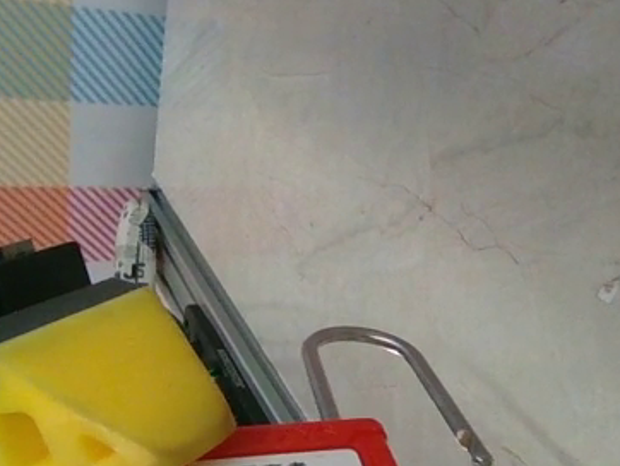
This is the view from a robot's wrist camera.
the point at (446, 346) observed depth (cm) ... 26
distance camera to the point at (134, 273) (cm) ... 62
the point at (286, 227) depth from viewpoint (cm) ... 39
